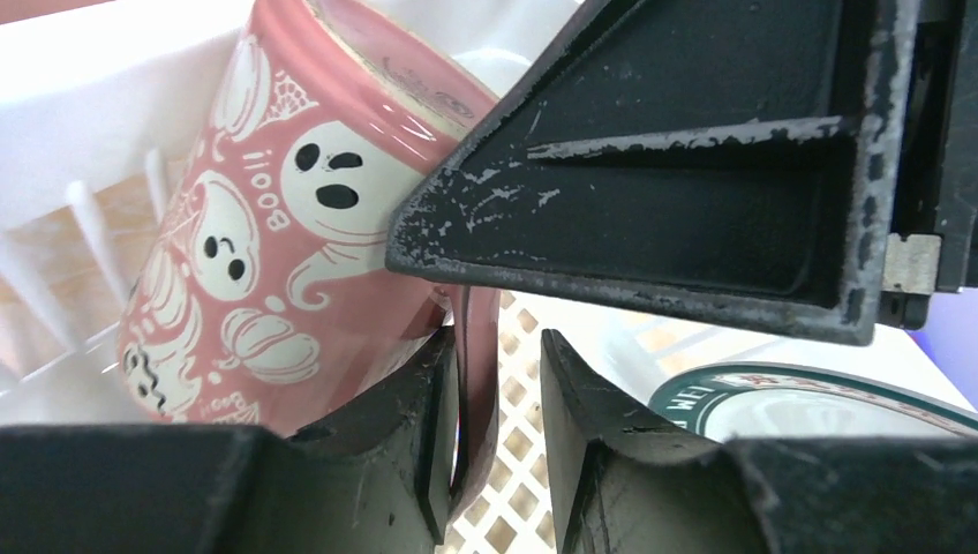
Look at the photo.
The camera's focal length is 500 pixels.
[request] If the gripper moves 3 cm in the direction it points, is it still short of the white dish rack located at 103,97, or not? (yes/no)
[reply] No
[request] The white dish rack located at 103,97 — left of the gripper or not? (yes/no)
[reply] Yes
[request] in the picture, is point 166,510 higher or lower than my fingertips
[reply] Lower
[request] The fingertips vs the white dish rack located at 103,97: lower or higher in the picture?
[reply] Lower
